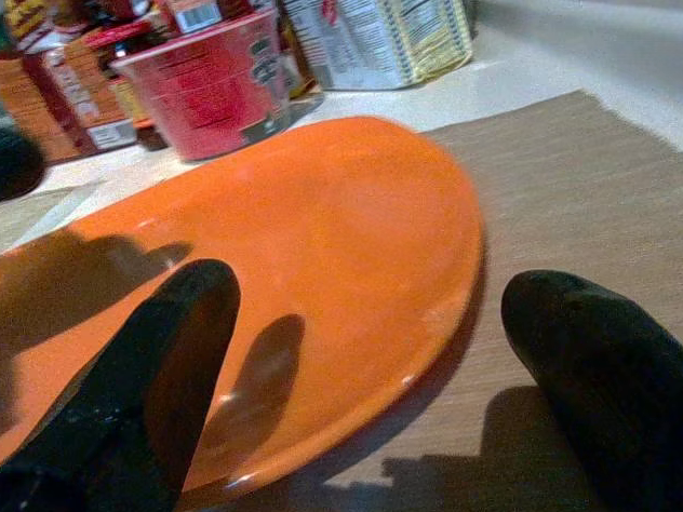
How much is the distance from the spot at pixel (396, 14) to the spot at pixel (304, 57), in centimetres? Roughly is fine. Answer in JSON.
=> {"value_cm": 13}
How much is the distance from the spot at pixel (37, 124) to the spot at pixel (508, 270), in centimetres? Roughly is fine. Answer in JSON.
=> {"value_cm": 53}
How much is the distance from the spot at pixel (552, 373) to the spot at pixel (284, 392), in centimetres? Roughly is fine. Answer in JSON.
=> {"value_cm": 6}
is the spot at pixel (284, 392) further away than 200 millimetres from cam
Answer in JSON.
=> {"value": false}
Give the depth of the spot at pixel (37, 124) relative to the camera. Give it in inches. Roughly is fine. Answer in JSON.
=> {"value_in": 18}
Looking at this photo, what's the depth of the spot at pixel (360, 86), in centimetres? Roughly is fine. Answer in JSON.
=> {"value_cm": 38}
